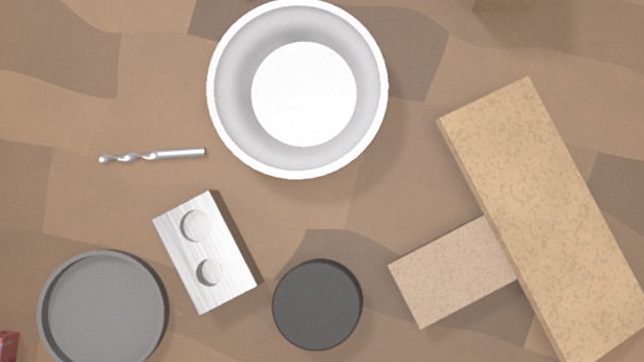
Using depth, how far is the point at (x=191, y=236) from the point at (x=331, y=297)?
3.7 inches
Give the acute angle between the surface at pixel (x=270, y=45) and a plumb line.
51°
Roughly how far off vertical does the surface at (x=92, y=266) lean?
90°
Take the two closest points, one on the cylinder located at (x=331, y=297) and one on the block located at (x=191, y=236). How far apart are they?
0.4 inches
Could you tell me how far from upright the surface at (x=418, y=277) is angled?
90°
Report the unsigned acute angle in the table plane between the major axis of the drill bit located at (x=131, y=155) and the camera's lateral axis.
4°
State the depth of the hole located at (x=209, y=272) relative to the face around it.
0.7 inches
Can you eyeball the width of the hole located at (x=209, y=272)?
0.7 inches
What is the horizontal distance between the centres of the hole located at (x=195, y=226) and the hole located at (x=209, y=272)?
1.2 inches
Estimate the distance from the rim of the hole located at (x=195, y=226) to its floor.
0.4 inches
